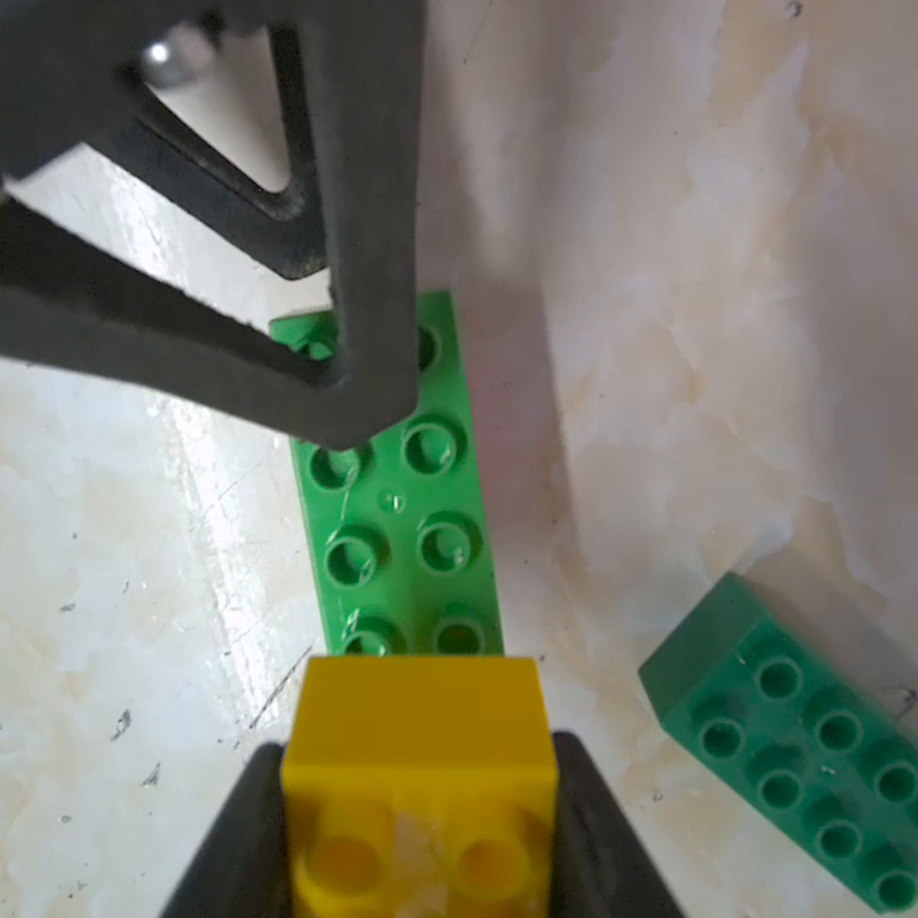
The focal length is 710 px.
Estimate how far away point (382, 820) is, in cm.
8.3
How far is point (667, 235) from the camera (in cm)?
15.1
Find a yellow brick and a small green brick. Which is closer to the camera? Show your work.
Yellow brick: at (421, 772), depth ≈ 8.2 cm
Small green brick: at (745, 693), depth ≈ 14.7 cm
Comparison: 8.2 < 14.7
Closer: yellow brick
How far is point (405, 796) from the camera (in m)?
0.08
